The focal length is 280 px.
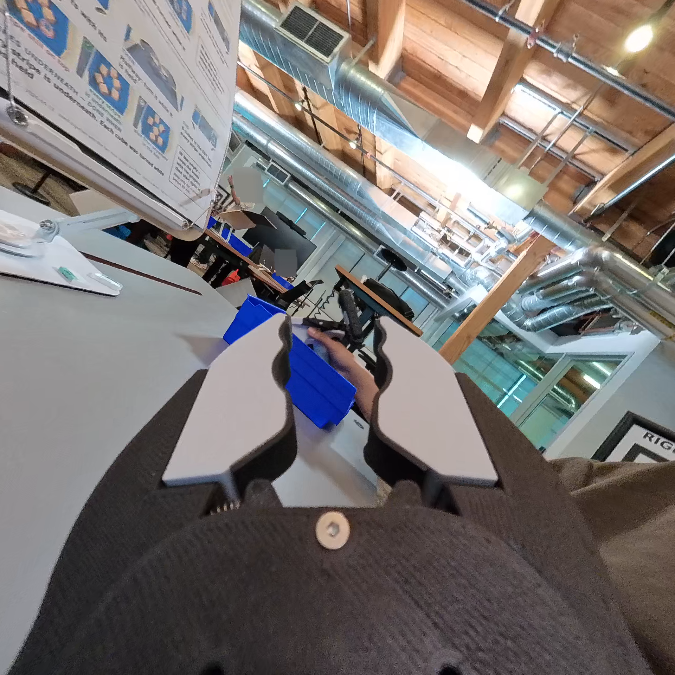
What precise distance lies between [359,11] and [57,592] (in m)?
4.438

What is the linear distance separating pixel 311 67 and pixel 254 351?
12.121ft

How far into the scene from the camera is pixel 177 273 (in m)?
0.751

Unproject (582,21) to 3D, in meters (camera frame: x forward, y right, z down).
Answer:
(1.898, 1.639, -2.120)

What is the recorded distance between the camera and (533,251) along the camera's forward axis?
9.477ft

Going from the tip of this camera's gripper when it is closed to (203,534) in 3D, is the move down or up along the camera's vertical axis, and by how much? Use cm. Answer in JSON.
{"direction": "down", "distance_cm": 4.3}

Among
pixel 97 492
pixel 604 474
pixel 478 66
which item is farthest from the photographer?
pixel 478 66

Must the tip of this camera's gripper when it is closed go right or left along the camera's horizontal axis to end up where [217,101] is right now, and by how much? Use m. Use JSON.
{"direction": "left", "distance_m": 0.173}

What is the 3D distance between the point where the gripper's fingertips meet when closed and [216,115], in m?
0.450

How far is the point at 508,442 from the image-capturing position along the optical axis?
2.76 inches

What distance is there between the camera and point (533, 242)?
119.32 inches

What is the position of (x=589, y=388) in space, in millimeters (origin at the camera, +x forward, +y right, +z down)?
(3843, 3413, 689)

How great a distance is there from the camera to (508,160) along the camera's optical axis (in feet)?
9.819

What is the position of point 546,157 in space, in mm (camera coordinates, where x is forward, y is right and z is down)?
(2822, 2086, -1792)

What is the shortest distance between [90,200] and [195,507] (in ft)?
9.944

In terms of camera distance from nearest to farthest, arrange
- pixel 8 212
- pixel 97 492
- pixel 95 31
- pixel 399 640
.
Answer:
pixel 399 640 < pixel 97 492 < pixel 95 31 < pixel 8 212

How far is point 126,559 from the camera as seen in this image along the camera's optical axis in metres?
0.049

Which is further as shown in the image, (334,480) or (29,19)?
(334,480)

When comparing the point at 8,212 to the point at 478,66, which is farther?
the point at 478,66

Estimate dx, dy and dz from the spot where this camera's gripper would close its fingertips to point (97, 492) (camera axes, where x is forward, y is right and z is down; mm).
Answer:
(-85, -49, 42)

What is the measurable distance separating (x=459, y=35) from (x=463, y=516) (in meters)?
3.751

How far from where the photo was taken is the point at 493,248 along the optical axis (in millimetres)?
3239

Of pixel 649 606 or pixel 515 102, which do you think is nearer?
pixel 649 606

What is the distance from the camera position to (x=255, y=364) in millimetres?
94

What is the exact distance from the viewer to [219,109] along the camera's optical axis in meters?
0.416

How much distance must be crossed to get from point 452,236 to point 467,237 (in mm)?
268

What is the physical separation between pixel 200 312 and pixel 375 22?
3.360 meters
